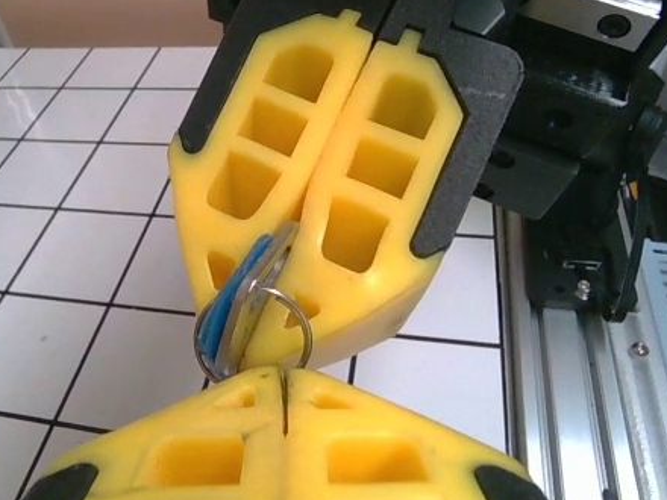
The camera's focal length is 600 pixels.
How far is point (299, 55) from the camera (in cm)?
11.2
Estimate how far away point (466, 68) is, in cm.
10.4
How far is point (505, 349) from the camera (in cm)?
40.9
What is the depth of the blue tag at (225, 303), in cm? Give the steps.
Physical size ≈ 2.0 cm
Edges: (203, 353), (254, 242)
Size in pixels = √((254 − 203)² + (353 − 242)²) = 122 px
Depth = focal length × physical size / size in pixels = 600 × 2.0 / 122 = 9.8 cm
